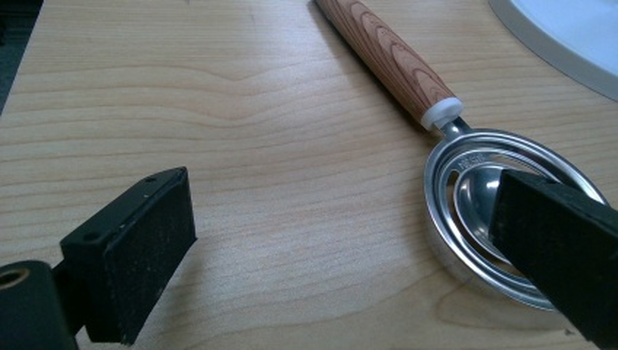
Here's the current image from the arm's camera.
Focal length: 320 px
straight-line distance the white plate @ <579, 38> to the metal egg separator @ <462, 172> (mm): 156
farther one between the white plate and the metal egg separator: white plate
